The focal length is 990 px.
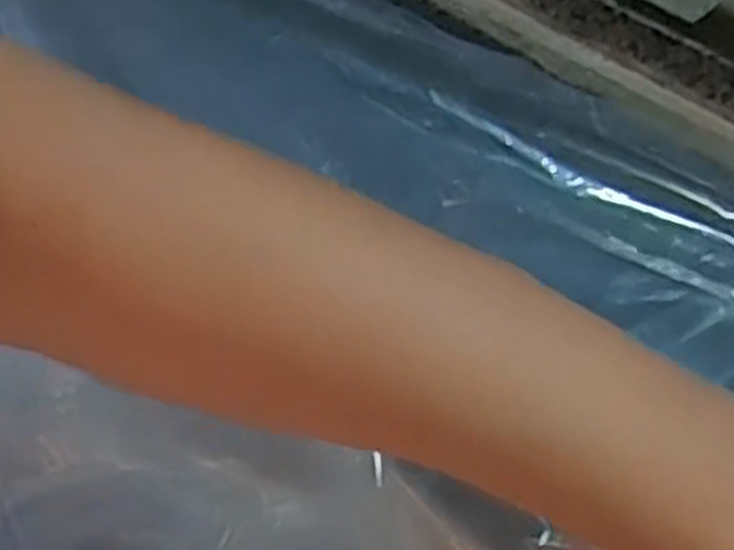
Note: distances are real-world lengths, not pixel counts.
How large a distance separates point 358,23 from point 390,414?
231mm

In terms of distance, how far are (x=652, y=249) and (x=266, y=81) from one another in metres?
0.183

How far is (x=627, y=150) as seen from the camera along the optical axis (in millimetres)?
425

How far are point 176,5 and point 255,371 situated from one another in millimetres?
250

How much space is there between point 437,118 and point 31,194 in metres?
0.222

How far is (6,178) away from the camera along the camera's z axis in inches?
9.29

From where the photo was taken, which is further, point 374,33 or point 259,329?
point 374,33

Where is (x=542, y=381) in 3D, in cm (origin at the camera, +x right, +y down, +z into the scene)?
(4.1, 2.5, 23.0)

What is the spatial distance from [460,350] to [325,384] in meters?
0.034

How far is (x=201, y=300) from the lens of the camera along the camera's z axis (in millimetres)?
240

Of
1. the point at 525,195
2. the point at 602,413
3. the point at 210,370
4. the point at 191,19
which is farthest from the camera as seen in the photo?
the point at 191,19

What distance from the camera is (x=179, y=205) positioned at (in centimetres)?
24.2

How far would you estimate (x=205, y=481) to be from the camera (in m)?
0.372

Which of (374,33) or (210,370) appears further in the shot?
(374,33)

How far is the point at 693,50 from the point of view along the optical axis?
17.61 inches

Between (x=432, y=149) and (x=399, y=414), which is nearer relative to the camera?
(x=399, y=414)

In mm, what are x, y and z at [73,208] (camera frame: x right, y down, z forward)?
(-70, -16, 237)

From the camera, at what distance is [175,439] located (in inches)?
14.83

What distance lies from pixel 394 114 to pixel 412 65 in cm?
2.2

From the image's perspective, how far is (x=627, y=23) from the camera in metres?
0.460

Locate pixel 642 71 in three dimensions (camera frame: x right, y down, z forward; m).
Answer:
(0.132, -0.098, 0.469)

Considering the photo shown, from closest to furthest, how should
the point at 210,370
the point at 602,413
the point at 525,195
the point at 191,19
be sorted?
the point at 602,413, the point at 210,370, the point at 525,195, the point at 191,19

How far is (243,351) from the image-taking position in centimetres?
24.4
